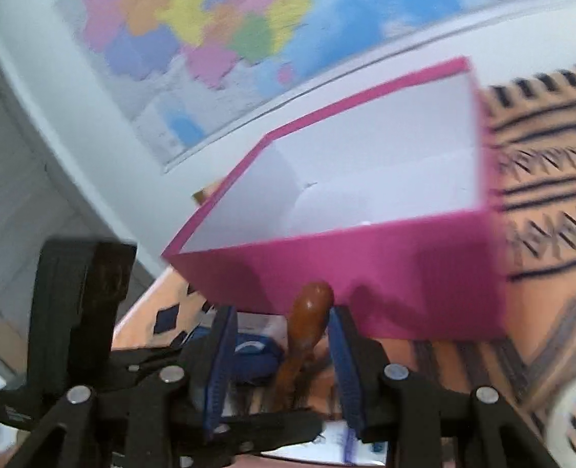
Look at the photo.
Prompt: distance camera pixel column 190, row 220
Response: Pixel column 190, row 220 has a depth from the camera of 13.0 inches.

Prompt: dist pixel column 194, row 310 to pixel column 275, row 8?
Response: The 3D distance between pixel column 194, row 310 and pixel column 275, row 8 comes to 16.7 inches.

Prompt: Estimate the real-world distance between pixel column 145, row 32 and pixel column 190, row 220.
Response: The real-world distance between pixel column 145, row 32 and pixel column 190, row 220 is approximately 17.5 inches.

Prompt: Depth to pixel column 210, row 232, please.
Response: Relative to the camera, pixel column 210, row 232 sits at a depth of 13.7 inches.

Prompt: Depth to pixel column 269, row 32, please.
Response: From the look of it, pixel column 269, row 32 is 15.0 inches from the camera.

